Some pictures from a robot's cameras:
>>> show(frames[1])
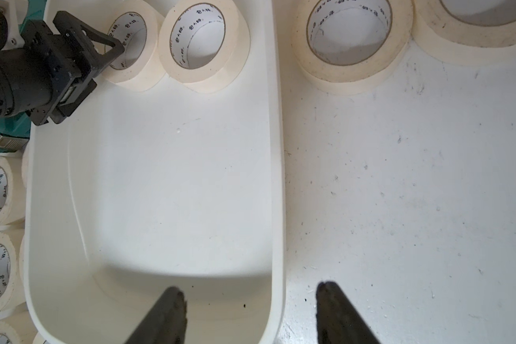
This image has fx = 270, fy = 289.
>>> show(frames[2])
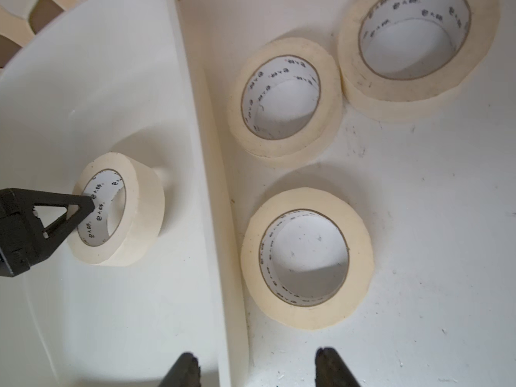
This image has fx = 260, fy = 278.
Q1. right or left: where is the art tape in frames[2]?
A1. right

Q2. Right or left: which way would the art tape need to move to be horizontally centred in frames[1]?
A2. right

